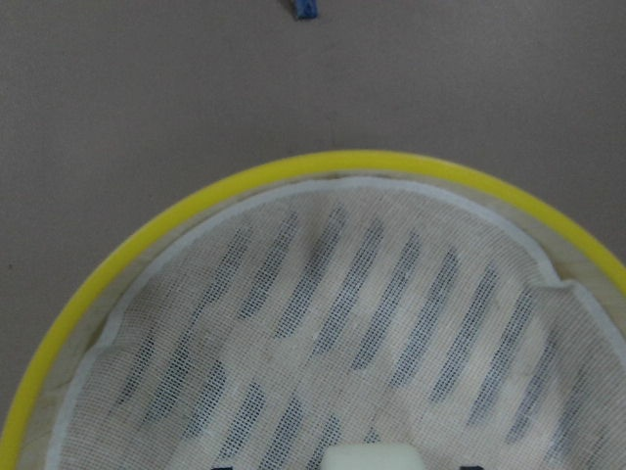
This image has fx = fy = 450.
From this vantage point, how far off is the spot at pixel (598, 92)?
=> 8.0 in
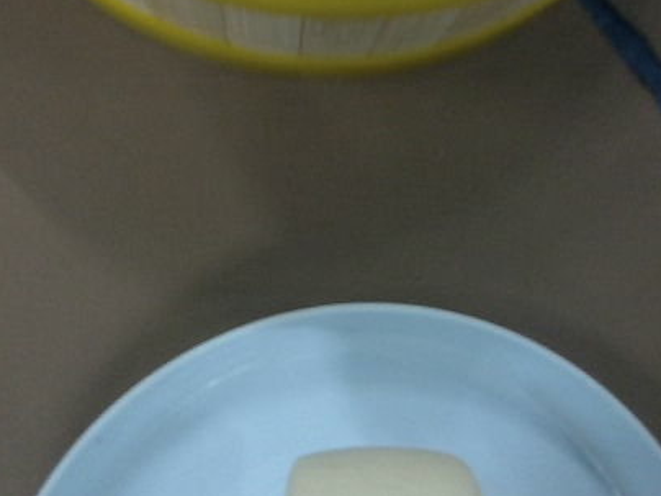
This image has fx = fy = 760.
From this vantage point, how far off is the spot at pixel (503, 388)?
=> 8.4 in
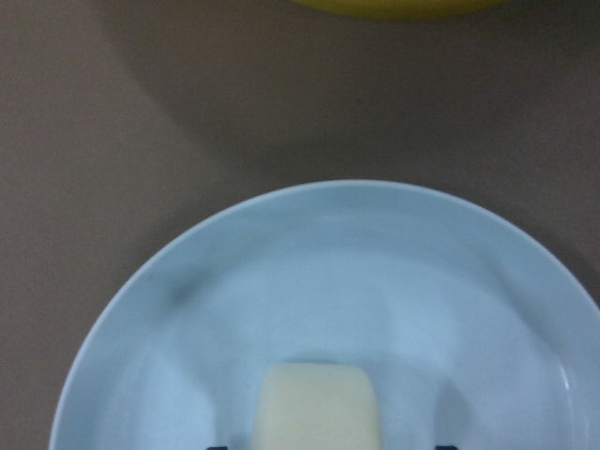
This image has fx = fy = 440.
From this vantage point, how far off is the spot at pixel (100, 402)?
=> 5.4 in
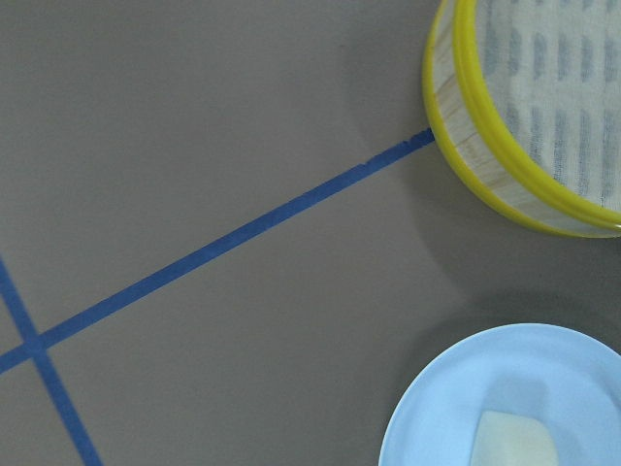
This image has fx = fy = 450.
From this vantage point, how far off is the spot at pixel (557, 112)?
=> 10.7 in
